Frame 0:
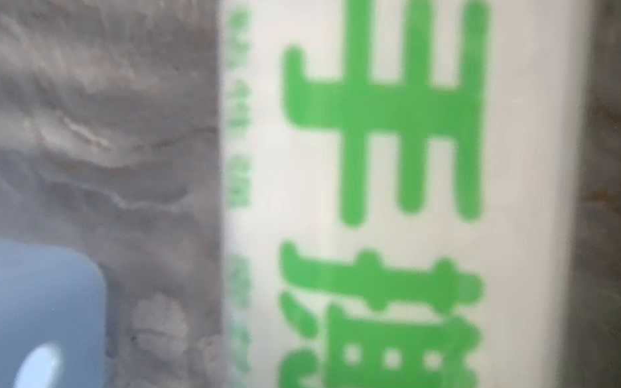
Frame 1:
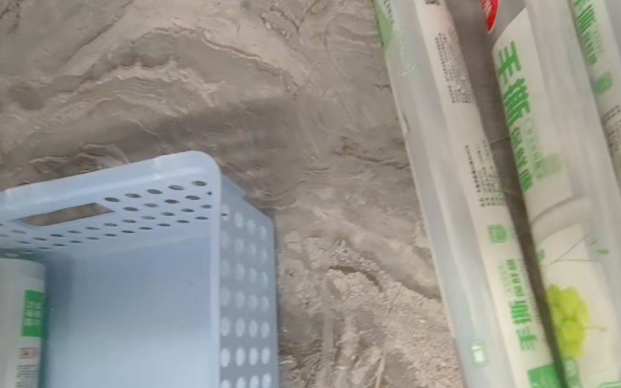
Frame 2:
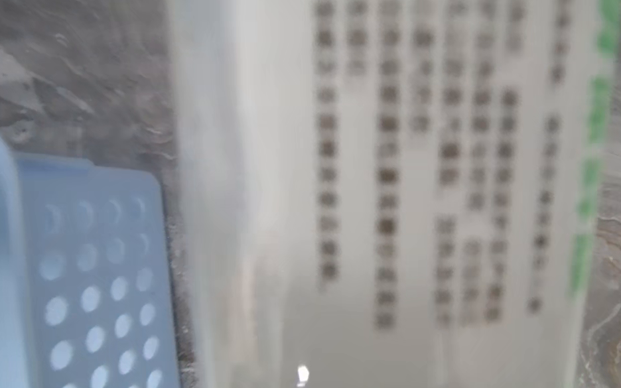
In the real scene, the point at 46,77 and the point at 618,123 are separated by two hundred sixty-five millimetres, point to point.
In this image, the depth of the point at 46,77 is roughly two hundred forty-nine millimetres.
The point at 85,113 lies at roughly two hundred forty-three millimetres from the camera.
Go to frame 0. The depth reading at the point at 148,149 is ninety-seven millimetres.
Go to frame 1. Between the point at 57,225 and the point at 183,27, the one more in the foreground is the point at 57,225.
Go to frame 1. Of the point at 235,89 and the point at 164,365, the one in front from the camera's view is the point at 164,365.
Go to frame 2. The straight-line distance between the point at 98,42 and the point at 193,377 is one hundred fifty-nine millimetres.
